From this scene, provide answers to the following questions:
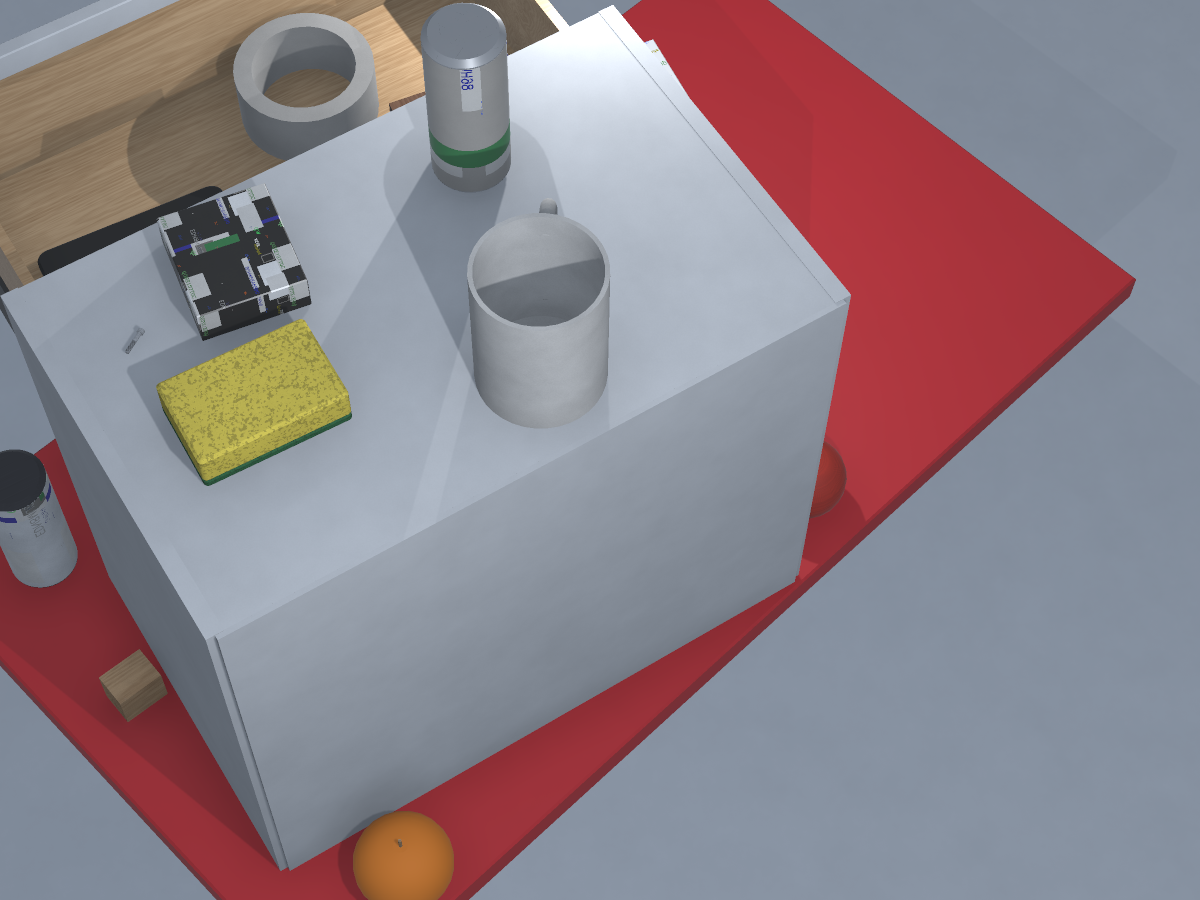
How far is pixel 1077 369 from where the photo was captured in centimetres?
280.0

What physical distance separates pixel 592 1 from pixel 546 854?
122.0 centimetres

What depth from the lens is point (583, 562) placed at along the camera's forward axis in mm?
1545

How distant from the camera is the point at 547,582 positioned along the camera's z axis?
1.537 metres

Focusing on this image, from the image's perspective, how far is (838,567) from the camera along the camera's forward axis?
2658 mm

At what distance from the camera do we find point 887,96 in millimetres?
2053

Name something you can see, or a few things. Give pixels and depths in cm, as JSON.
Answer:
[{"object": "sponge", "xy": [254, 401], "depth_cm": 138.5}, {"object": "mug", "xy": [539, 291], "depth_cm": 142.6}]

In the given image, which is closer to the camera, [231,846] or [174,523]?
[174,523]

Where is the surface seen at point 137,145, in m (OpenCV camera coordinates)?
(-0.342, -0.225, 1.677)

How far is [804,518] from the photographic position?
5.611 ft

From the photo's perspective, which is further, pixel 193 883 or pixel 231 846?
pixel 193 883

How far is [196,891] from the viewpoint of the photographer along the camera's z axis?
2452mm

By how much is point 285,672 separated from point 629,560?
0.281 m

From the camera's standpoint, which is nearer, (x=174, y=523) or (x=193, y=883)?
(x=174, y=523)

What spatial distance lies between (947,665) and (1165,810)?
287 mm

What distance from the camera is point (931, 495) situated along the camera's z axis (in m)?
2.708

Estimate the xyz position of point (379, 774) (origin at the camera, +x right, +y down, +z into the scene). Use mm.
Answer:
(-159, 233, 1632)

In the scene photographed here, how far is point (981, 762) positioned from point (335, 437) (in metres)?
1.323
